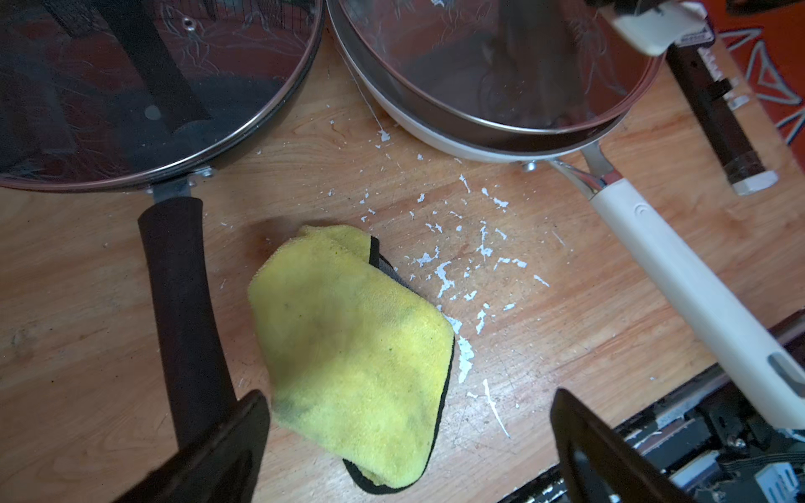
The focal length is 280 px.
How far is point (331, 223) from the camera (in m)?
0.281
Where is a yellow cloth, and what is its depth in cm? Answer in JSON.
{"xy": [356, 341], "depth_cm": 20.5}
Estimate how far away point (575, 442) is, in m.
0.080
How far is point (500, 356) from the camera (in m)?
0.276
